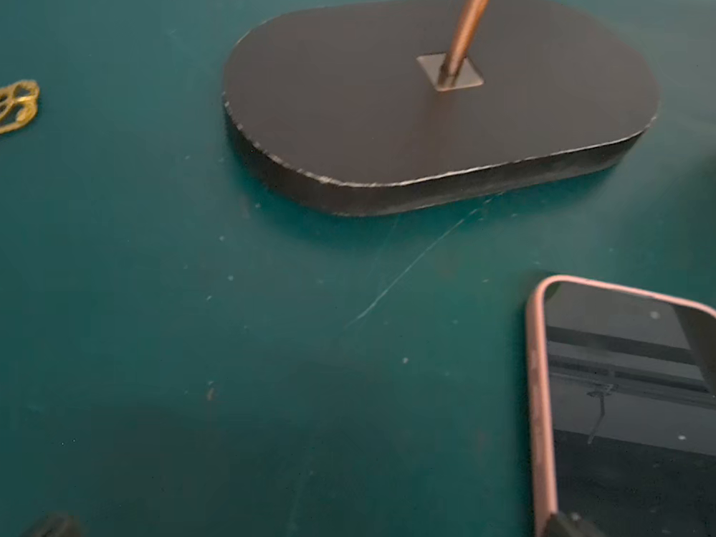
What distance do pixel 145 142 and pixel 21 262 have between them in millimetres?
69

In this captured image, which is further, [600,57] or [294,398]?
[600,57]

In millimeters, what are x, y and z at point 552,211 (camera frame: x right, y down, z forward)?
(83, -23, 217)

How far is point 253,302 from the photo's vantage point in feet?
0.557

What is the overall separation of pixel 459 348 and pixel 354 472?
5.6cm

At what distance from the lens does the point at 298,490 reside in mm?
140

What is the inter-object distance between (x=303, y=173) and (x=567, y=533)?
133mm

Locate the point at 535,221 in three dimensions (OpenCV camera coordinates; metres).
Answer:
(0.074, -0.019, 0.212)

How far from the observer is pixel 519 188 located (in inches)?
8.70

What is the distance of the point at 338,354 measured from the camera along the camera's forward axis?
164mm

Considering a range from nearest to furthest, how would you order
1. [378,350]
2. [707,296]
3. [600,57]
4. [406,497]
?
[406,497], [378,350], [707,296], [600,57]

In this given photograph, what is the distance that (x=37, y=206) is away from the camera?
17.7cm

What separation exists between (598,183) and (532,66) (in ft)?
0.205

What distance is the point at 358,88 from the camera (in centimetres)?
21.4

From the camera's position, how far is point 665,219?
22.5 cm

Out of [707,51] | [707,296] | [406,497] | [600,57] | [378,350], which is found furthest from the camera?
[707,51]

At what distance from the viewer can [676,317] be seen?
0.188 metres

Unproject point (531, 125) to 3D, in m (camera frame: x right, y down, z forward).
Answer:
(0.074, -0.058, 0.219)

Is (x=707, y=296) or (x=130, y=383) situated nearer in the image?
(x=130, y=383)

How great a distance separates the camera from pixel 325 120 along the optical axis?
0.651 feet

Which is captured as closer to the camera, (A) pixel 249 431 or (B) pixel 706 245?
(A) pixel 249 431

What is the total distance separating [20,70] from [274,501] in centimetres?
22.0

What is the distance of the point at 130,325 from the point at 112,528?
0.194 ft
